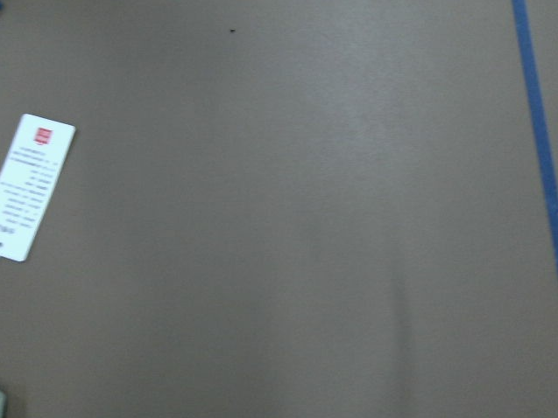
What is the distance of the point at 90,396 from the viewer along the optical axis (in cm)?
25.2

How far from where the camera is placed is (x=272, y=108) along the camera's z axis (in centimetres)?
29.1

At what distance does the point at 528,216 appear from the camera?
0.271 meters

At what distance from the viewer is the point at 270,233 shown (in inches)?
10.67

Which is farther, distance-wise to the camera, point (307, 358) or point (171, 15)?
point (171, 15)

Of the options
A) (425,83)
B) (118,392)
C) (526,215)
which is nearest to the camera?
(118,392)

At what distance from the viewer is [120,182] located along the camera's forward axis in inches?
11.11

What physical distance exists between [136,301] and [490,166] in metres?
0.255

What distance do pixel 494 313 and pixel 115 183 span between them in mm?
267

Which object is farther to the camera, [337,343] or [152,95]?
[152,95]

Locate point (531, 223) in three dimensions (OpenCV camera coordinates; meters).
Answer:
(0.169, 0.010, 0.270)

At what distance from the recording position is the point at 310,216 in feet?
0.897

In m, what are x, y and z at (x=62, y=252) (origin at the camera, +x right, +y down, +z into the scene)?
(-0.146, 0.029, 0.273)

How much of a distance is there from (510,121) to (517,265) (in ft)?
0.333

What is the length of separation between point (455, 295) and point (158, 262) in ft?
0.641

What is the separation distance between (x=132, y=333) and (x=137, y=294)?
2.5cm

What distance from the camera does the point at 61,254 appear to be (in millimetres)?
272

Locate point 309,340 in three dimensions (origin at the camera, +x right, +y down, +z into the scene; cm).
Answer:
(1.9, 8.3, 25.6)

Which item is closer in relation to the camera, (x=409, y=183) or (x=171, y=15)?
(x=409, y=183)

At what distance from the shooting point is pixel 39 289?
0.268 m

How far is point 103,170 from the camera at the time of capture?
0.284 meters

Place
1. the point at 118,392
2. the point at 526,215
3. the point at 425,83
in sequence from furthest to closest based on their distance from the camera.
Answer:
the point at 425,83 > the point at 526,215 > the point at 118,392

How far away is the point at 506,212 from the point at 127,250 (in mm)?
256
